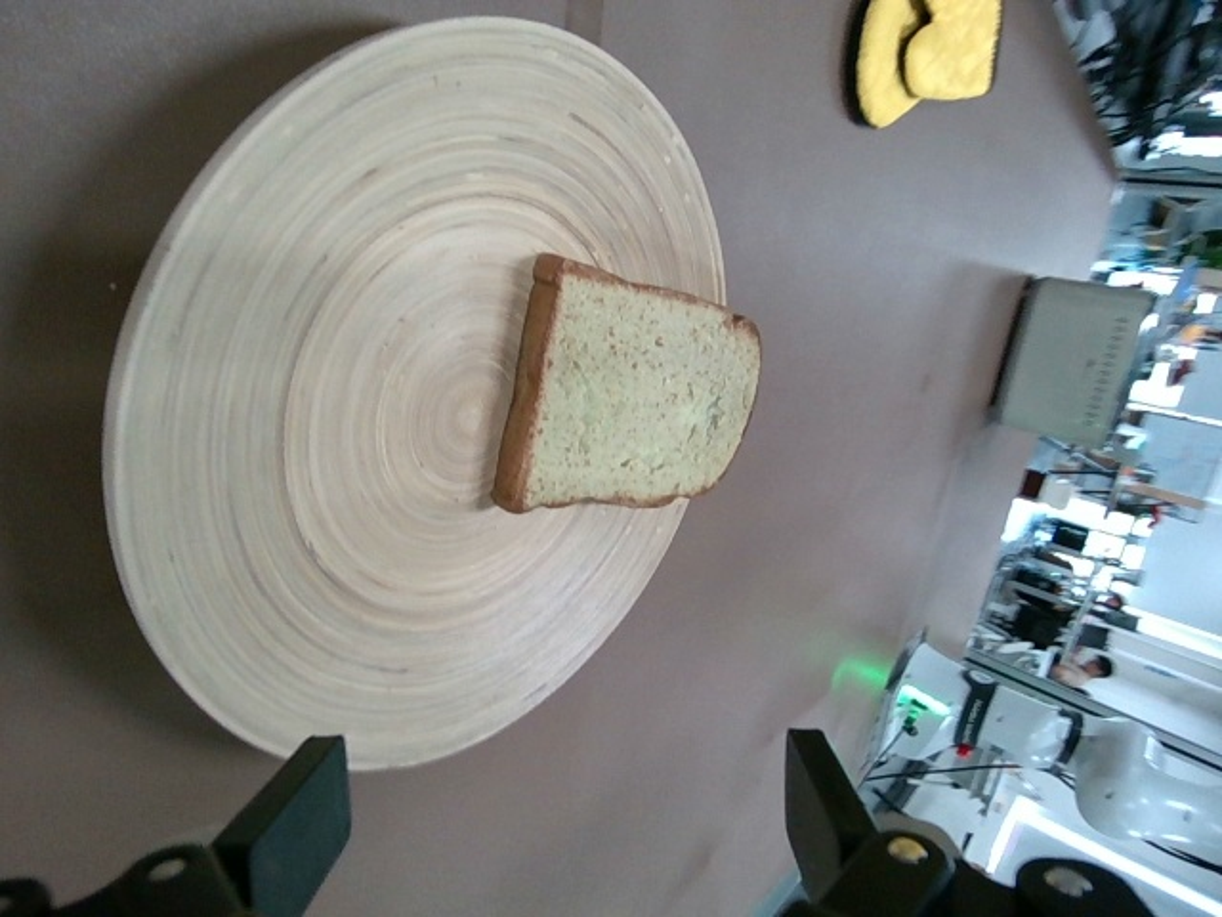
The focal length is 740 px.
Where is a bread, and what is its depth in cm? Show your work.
Location: (638, 377)
Edges: (612, 503), (653, 287)
Size in the image = √((653 − 612)² + (503 − 287)²) = 220 px
Real size ≈ 10.7 cm
Depth = focal length × real size / size in the image = 740 × 10.7 / 220 = 36.0 cm
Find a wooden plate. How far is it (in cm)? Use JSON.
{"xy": [325, 572], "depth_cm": 28.2}
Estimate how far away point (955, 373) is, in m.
1.002
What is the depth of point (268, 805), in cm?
12.1
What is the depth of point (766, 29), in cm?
42.9
